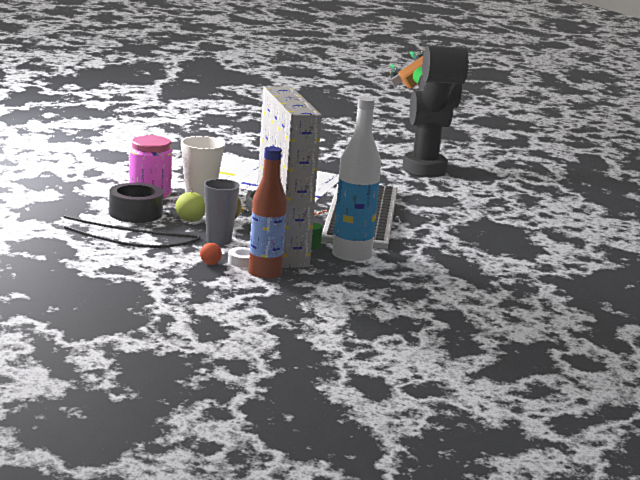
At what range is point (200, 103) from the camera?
3277mm

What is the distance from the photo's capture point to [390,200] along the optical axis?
2.579 m

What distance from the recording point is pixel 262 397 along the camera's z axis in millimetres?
1754

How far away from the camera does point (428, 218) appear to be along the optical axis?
2542mm

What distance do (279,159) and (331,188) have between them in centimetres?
57.3

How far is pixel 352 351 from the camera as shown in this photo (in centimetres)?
191.9

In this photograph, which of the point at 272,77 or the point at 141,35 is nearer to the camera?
the point at 272,77

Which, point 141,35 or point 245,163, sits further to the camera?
point 141,35

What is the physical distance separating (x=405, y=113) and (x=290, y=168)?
1.245 m

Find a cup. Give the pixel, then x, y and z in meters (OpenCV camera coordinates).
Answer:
(220, 209), at (-0.185, -0.057, 2.273)

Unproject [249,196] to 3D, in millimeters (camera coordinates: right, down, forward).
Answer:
(-145, -89, 2511)

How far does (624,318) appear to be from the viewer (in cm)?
212.7

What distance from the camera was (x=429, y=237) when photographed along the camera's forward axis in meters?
2.435

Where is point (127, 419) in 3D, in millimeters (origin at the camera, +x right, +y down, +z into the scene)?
(-262, 244, 1665)

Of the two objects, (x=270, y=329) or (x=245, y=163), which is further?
(x=245, y=163)

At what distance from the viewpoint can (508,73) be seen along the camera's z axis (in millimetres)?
3932

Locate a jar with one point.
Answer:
[151,161]

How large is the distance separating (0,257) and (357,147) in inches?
26.22

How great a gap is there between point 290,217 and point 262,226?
7.3 centimetres
